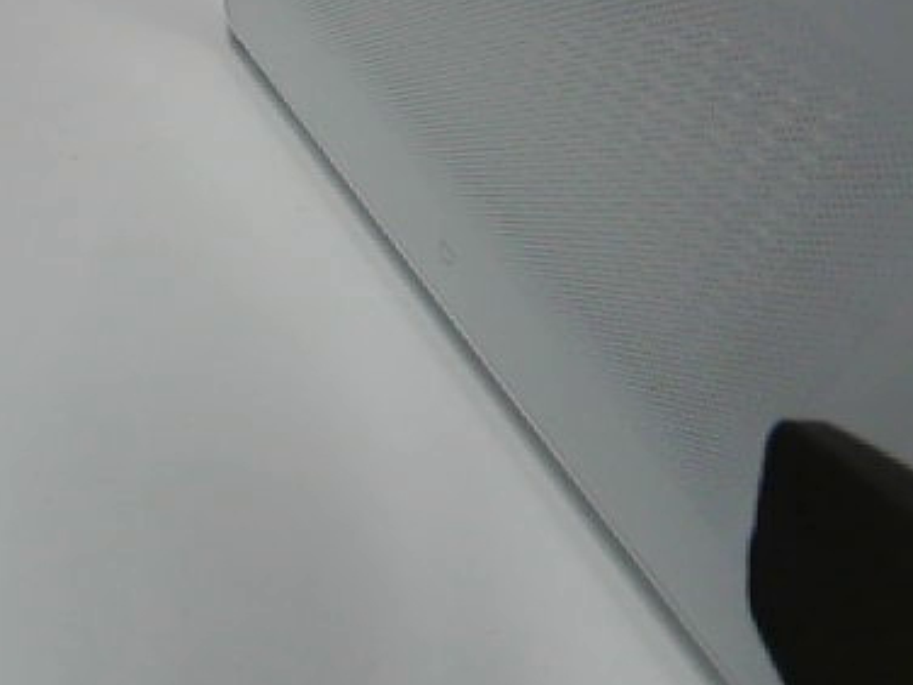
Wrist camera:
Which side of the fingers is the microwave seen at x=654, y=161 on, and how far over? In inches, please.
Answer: 3.9 in to the right
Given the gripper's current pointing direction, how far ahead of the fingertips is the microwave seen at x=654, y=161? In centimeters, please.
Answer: 19.4 cm
